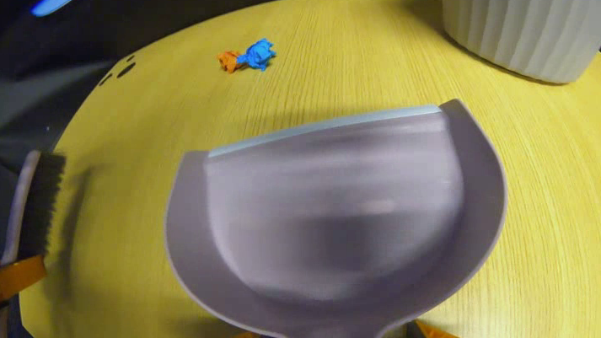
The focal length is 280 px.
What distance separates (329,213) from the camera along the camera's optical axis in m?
0.17

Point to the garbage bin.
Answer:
(527,8)

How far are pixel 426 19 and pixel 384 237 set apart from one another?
0.35 metres

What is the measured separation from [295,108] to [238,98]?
7.2 cm

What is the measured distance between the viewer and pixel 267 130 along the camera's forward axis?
0.23 m

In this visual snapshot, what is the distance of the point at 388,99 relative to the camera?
22.0cm

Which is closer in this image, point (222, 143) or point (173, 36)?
point (222, 143)

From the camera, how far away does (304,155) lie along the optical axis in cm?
18.5

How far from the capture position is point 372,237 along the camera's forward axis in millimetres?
150

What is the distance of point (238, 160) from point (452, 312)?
7.20 inches

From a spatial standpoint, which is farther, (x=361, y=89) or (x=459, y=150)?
(x=361, y=89)

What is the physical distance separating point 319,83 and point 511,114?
0.18 m

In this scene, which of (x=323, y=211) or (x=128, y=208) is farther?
(x=128, y=208)

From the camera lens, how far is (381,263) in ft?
0.46

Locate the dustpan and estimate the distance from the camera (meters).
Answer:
[333,218], 0.163 meters

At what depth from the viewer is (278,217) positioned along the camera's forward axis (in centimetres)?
17.3

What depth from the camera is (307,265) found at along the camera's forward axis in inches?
5.92

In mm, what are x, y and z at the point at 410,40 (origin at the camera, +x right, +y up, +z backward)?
(121, 181, -272)

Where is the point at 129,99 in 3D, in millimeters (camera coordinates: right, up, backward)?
(-289, 146, -377)
